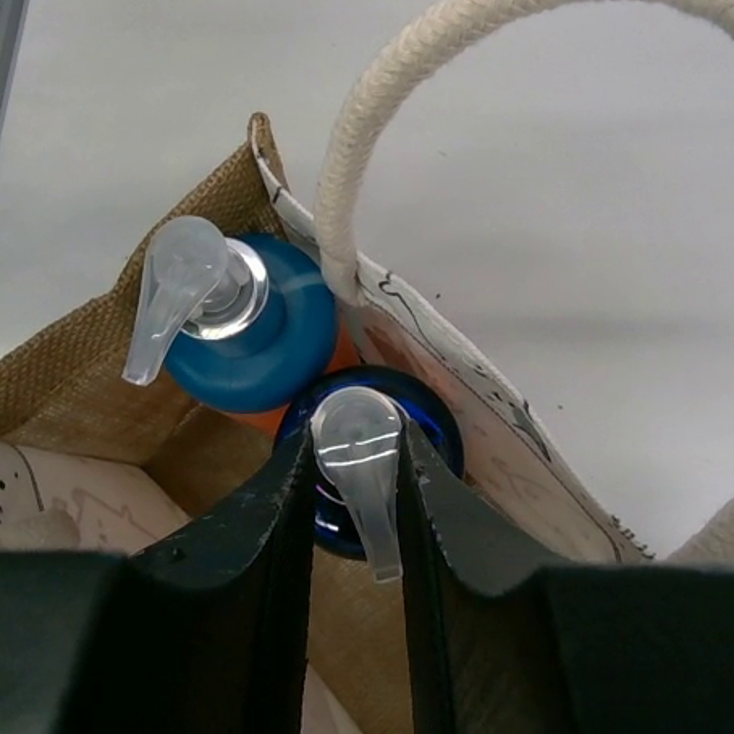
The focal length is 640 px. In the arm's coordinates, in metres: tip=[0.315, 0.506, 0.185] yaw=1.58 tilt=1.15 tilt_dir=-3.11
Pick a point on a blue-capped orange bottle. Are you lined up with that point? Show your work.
Blue-capped orange bottle: at (235, 312)
Spot straight below the gripper: (357, 437)
Offset right in the image ≈ -0.031 m
Offset up in the image ≈ 0.030 m
Image right, in the arm's axes = (cos(yaw), sin(yaw)) = (cos(1.58), sin(1.58)) = (-0.009, 1.000)
Image up, in the arm's axes = (-sin(yaw), cos(yaw)) = (-1.000, -0.009)
Move = offset right × image right + offset up × image up = -0.031 × (-0.009, 1.000) + 0.030 × (-1.000, -0.009) = (-0.030, -0.031) m
New position = tip + move = (0.315, 0.506) + (-0.030, -0.031) = (0.285, 0.475) m
Length of the move = √((-0.030)² + (-0.031)²) = 0.043 m
Lined up (within 0.02 m)? 0.043 ≥ 0.02, so no
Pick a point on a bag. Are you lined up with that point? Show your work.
Bag: at (55, 395)
Spot straight below the gripper: (357, 437)
Offset right in the image ≈ -0.094 m
Offset up in the image ≈ 0.017 m
Image right, in the arm's axes = (cos(yaw), sin(yaw)) = (cos(1.58), sin(1.58)) = (-0.009, 1.000)
Image up, in the arm's axes = (-sin(yaw), cos(yaw)) = (-1.000, -0.009)
Move = offset right × image right + offset up × image up = -0.094 × (-0.009, 1.000) + 0.017 × (-1.000, -0.009) = (-0.016, -0.094) m
New position = tip + move = (0.315, 0.506) + (-0.016, -0.094) = (0.299, 0.412) m
Length of the move = √((-0.016)² + (-0.094)²) = 0.095 m
Lined up (within 0.02 m)? 0.095 ≥ 0.02, so no
